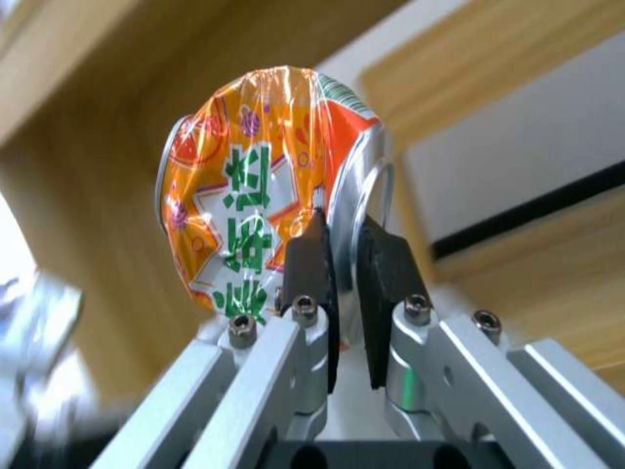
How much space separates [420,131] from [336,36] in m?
0.356

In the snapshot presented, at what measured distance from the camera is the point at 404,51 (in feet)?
1.229

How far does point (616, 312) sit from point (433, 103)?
1.243 ft

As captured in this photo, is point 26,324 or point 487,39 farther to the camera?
point 487,39

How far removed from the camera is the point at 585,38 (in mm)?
326

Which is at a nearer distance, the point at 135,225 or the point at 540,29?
the point at 540,29

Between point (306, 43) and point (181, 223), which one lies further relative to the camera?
point (306, 43)

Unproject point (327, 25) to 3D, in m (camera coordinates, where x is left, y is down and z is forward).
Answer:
(-0.029, -0.331, 0.655)

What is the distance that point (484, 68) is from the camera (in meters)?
0.357

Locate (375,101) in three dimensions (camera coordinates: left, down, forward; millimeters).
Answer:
(-78, -126, 393)

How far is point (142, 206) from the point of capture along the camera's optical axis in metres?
0.790

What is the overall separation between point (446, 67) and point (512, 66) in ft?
0.227

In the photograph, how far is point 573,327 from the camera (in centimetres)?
47.9

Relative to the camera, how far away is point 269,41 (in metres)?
0.694

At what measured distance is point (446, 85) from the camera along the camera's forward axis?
1.218ft

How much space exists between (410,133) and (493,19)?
0.125 metres

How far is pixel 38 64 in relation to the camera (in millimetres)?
488
